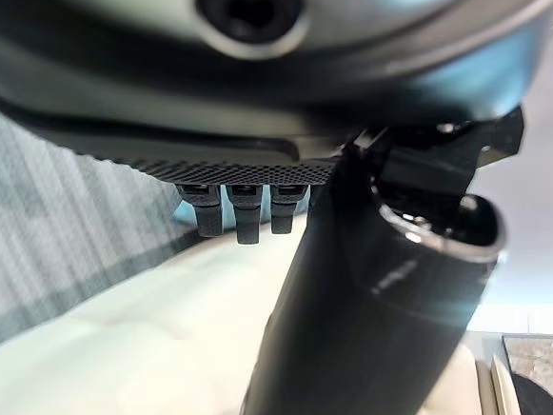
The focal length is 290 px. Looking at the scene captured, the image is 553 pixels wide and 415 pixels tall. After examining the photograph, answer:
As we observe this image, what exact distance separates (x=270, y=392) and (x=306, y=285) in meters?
0.038

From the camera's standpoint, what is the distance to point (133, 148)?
0.067 metres

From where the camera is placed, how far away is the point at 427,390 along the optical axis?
71 mm

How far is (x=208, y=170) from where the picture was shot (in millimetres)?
86

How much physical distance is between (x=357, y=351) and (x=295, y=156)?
1.89 inches

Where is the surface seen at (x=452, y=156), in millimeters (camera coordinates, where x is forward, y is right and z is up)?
(61, 37, 11)

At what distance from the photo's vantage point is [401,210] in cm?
6.6

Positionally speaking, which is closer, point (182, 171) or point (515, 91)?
point (515, 91)

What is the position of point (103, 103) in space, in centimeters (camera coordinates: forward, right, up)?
(5.7, -3.3, 2.0)

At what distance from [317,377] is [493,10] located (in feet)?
0.268

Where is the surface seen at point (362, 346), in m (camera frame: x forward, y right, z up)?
(0.065, 0.020, -0.032)

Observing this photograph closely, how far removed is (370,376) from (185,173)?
0.074 m

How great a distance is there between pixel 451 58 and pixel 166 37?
4.7 cm

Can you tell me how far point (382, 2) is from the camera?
0.043 meters

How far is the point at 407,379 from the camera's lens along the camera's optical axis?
0.220 feet

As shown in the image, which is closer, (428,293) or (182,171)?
(428,293)

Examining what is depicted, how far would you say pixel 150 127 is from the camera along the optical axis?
61mm

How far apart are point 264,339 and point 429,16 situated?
3.49 inches

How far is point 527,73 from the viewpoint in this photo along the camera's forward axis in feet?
0.174

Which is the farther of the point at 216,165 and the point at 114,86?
the point at 216,165

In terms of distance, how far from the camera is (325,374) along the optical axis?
72 mm
